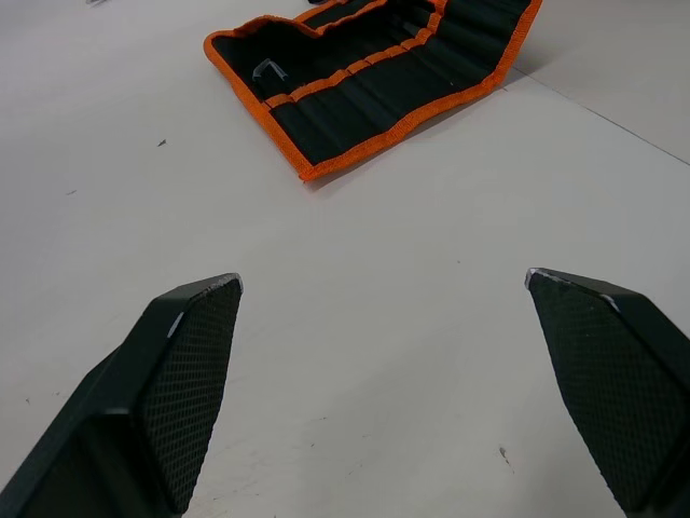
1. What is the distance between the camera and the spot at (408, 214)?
approx. 22.5 cm
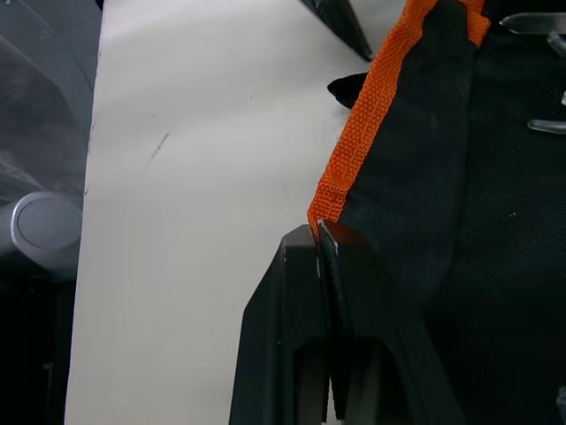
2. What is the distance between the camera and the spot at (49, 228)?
approx. 31.3 cm
